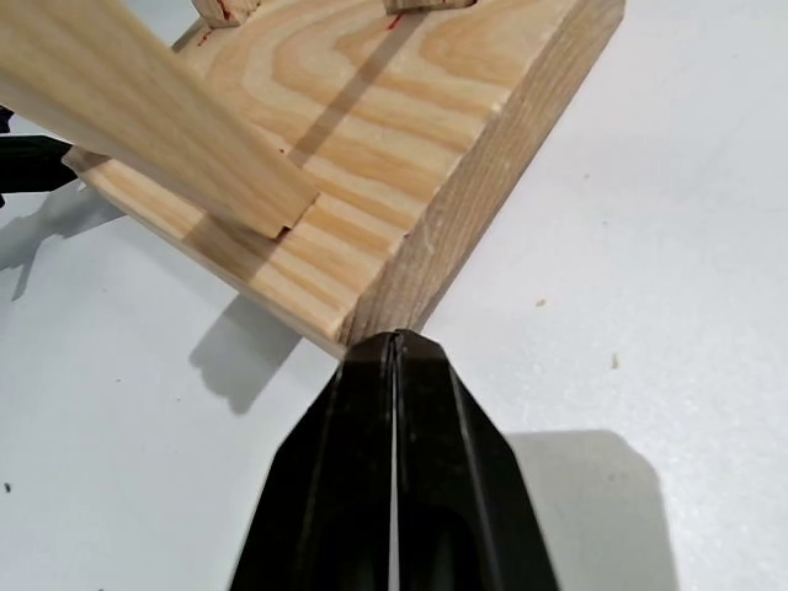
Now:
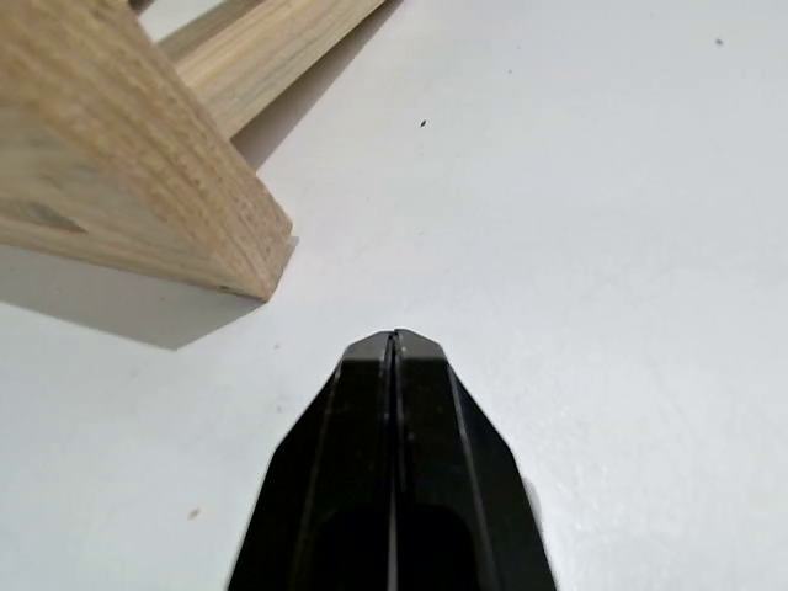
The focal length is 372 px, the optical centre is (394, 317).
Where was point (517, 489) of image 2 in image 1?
on the gripper
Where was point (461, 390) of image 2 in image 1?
on the gripper
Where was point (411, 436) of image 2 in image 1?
on the gripper
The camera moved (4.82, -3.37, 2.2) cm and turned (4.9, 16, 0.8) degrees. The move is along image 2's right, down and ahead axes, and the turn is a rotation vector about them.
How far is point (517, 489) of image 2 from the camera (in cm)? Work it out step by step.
Match in image 1: it moves with the camera, so can't triangulate
Depth ~ 6.3 cm
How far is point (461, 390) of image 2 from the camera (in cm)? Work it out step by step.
Match in image 1: it moves with the camera, so can't triangulate
Depth ~ 8.2 cm
